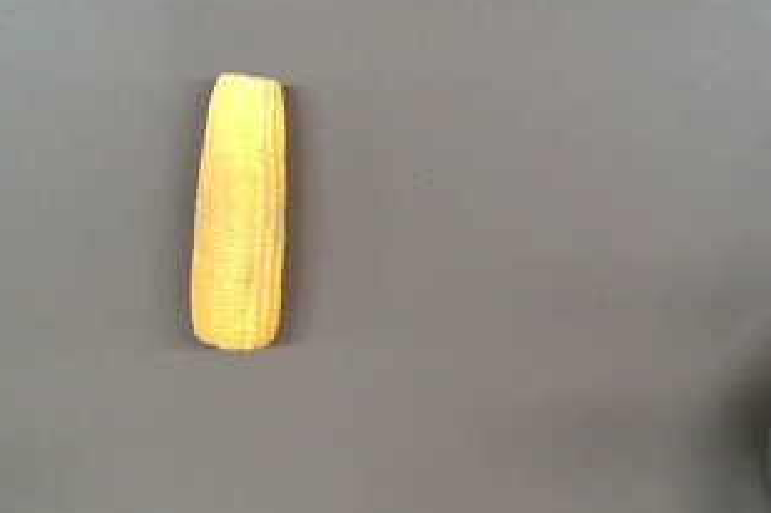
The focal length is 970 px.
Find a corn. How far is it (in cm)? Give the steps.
Pixel: (240, 232)
Edges: (232, 350), (249, 76)
Size in pixels = √((249 − 232)² + (350 − 76)²) = 275 px
Actual size ≈ 15.1 cm
Depth = focal length × actual size ÷ size in pixels = 970 × 15.1 ÷ 275 = 53.3 cm
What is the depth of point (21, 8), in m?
0.53
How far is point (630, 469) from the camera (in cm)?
61.8
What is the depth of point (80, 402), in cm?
58.2
